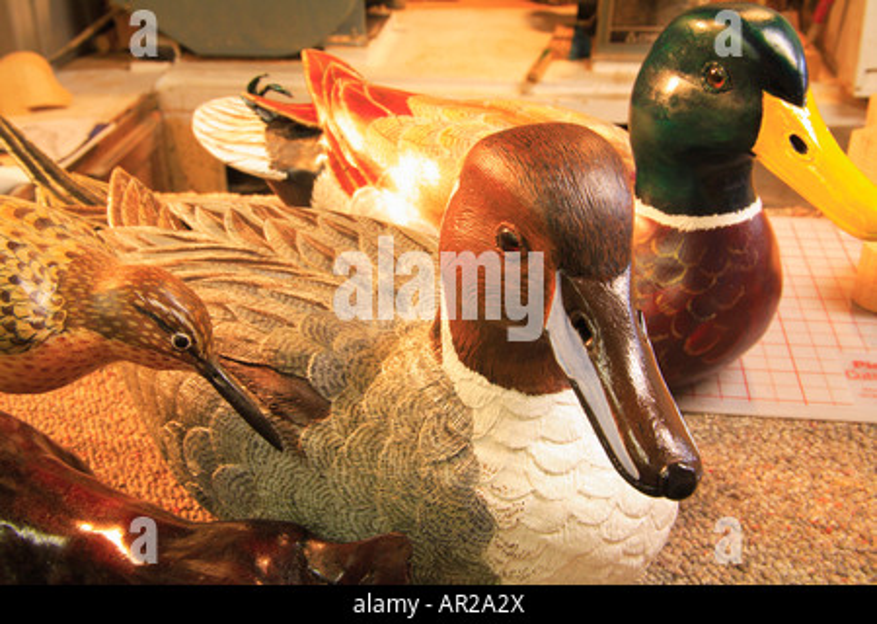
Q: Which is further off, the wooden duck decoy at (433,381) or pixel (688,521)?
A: Pixel (688,521).
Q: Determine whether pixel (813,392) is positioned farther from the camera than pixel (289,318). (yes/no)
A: Yes.
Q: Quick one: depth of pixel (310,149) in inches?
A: 31.4 inches.
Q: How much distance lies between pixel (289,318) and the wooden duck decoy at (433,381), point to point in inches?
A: 2.9 inches.
